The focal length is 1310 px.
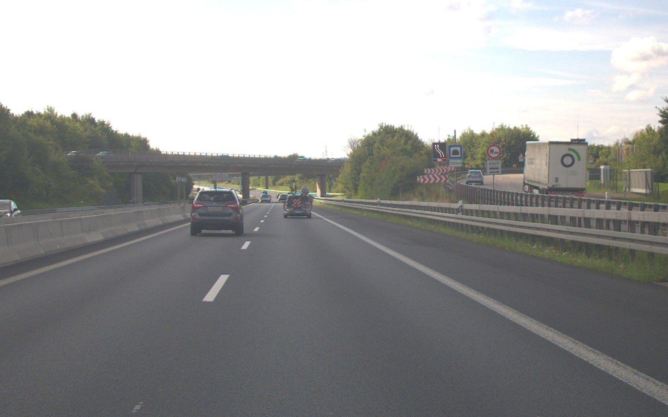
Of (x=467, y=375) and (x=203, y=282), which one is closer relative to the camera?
(x=467, y=375)

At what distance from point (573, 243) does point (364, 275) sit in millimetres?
11160

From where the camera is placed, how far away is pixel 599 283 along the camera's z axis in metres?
22.4

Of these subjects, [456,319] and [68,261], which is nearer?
[456,319]

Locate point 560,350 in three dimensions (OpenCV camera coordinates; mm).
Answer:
(2232, 1388, 12898)

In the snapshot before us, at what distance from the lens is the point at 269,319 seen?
51.7 feet

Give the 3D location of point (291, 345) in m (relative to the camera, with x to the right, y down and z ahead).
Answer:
(-0.43, 1.37, 13.22)

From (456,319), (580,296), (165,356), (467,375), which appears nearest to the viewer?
(467,375)

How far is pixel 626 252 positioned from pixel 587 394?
724 inches

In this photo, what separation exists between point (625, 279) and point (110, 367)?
555 inches

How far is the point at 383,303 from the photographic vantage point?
1808 cm

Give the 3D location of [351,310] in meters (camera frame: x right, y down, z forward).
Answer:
(0.23, 1.32, 17.12)

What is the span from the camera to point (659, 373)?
11.3m

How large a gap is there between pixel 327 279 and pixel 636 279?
18.2 feet

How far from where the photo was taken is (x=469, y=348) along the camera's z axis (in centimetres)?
1265

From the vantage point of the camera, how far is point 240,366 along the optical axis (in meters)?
11.5

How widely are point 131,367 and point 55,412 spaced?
90.6 inches

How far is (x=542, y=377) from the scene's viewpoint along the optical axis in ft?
35.5

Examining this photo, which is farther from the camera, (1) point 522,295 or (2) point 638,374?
(1) point 522,295

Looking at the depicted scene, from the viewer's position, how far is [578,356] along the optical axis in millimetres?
12366

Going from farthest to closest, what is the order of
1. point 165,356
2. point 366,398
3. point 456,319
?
1. point 456,319
2. point 165,356
3. point 366,398

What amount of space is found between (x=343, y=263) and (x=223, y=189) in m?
18.4

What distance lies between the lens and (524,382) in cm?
1063
